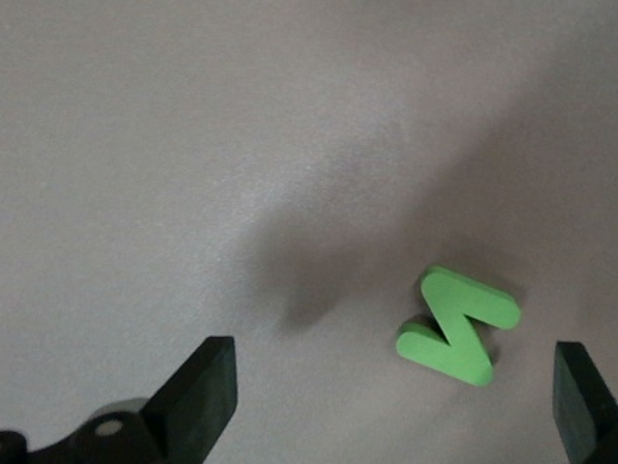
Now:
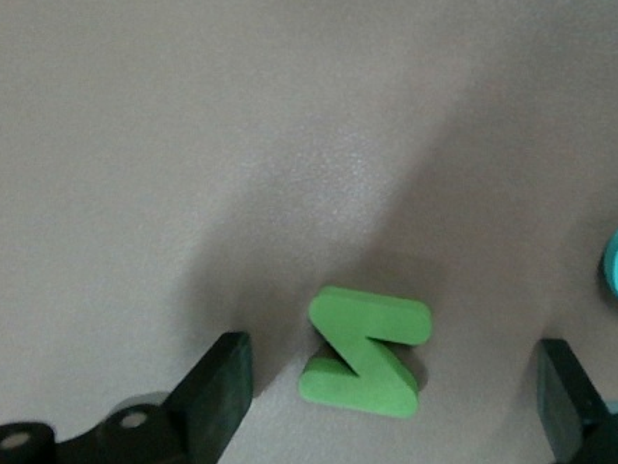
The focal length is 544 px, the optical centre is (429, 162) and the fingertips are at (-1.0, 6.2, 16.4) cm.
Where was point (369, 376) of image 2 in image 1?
[458, 346]
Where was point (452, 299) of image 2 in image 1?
[535, 298]
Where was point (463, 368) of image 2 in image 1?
[535, 355]
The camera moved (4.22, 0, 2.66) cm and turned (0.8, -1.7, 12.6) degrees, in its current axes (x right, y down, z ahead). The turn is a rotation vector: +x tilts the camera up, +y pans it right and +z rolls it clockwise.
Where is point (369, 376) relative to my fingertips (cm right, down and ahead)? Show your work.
In image 1: (458, 346)
Lens distortion: small
Corrected for the turn = (458, 346) rotated by (-0.8, 1.7, -12.6) degrees = (515, 342)
Disparity in x = 515 - 369 = 146 px
Pixels from centre = 515 - 429 = 86 px
Depth = (focal length × move right - pixels from centre × move ahead) / disparity = (544 × 4.22 - 86 × 2.66) / 146 = (2295.68 - 228.76) / 146 = 2066.92 / 146 = 14.2 cm
Right of the camera = (x - centre x) × depth / focal length = (369 - 429) × 14.2 / 544 = -1.6 cm
Down from the camera = (y - centre y) × depth / focal length = (376 - 162) × 14.2 / 544 = 5.6 cm
From the fingertips = (right, down, depth) - fingertips = (-1.6, 5.6, 14.2) - (-1.0, 6.2, 16.4) = (-0.6, -0.6, -2.2) cm
Is that point where the fingertips would close? yes
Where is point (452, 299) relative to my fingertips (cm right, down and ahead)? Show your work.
In image 1: (535, 298)
Lens distortion: small
Corrected for the turn = (535, 298) rotated by (-0.8, 1.7, -12.6) degrees = (580, 279)
Disparity in x = 580 - 452 = 128 px
Pixels from centre = 580 - 429 = 151 px
Depth = (focal length × move right - pixels from centre × move ahead) / disparity = (544 × 4.22 - 151 × 2.66) / 128 = (2295.68 - 401.66) / 128 = 1894.02 / 128 = 14.8 cm
Right of the camera = (x - centre x) × depth / focal length = (452 - 429) × 14.8 / 544 = 0.6 cm
Down from the camera = (y - centre y) × depth / focal length = (299 - 162) × 14.8 / 544 = 3.7 cm
From the fingertips = (right, down, depth) - fingertips = (0.6, 3.7, 14.8) - (-1.0, 6.2, 16.4) = (1.6, -2.5, -1.6) cm
Is that point where the fingertips would close? no
